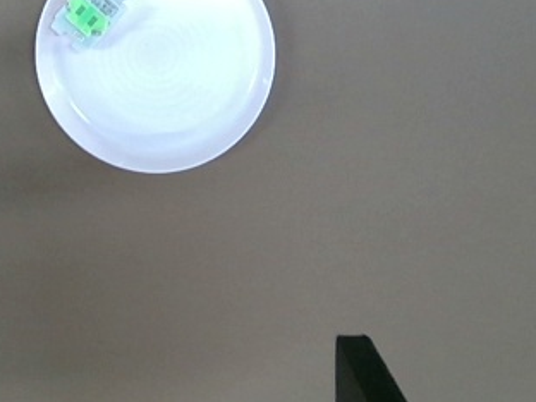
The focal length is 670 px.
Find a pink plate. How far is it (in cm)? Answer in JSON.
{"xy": [157, 52], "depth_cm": 52.2}
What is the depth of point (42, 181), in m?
0.55
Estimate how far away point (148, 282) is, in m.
0.57
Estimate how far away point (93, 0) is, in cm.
48.7
